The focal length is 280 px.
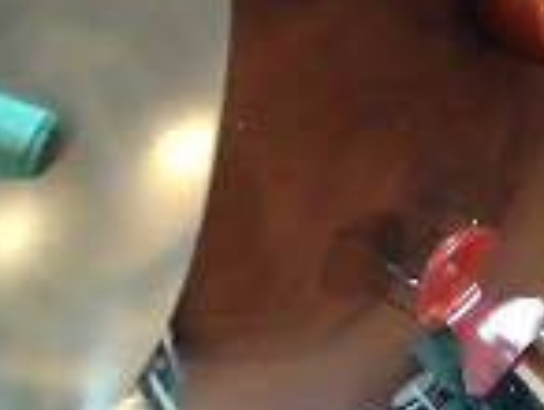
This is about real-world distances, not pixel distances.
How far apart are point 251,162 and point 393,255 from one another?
3.056 ft

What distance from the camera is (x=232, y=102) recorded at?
35.25 inches

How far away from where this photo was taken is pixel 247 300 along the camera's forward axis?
1.219 metres

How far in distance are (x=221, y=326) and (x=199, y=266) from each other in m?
0.362

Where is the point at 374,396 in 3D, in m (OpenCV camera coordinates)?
(0.950, 1.738, 2.119)

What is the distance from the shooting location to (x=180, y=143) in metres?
0.149

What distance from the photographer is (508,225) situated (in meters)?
1.767

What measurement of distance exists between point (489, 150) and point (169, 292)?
73.28 inches

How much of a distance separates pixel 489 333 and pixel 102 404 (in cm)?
126.4

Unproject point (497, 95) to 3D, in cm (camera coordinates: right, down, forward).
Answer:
(126.9, -64.4, 125.7)

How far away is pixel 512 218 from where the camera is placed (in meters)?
1.750

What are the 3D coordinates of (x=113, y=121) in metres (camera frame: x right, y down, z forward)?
(-0.083, -0.045, 0.133)

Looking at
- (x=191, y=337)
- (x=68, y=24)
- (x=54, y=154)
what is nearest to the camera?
(x=68, y=24)

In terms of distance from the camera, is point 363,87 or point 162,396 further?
point 363,87

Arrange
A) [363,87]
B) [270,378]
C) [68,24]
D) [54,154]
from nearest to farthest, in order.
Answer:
[68,24] → [54,154] → [363,87] → [270,378]

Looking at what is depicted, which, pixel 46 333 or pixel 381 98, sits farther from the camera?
pixel 381 98

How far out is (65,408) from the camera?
186 millimetres

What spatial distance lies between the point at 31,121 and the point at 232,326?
130.1 cm

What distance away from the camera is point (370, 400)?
2.134 m

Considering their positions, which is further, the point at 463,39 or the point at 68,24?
the point at 463,39

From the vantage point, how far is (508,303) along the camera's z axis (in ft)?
3.034

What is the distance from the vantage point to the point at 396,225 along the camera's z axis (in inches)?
52.57

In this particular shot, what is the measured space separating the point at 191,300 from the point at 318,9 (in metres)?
1.229
